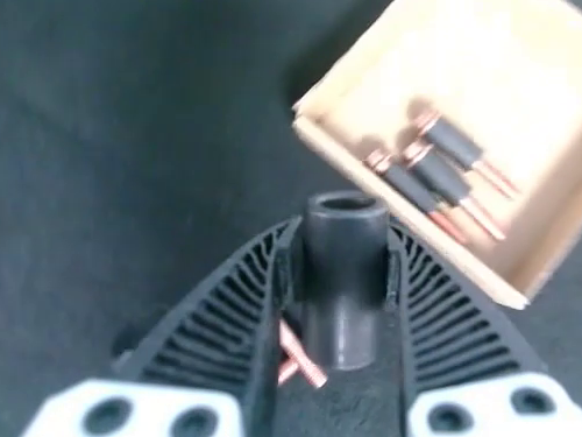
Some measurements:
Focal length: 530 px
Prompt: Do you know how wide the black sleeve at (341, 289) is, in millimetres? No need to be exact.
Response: About 19 millimeters

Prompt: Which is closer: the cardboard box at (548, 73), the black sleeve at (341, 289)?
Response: The black sleeve

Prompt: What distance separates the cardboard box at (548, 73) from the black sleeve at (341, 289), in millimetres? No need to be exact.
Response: About 268 millimeters

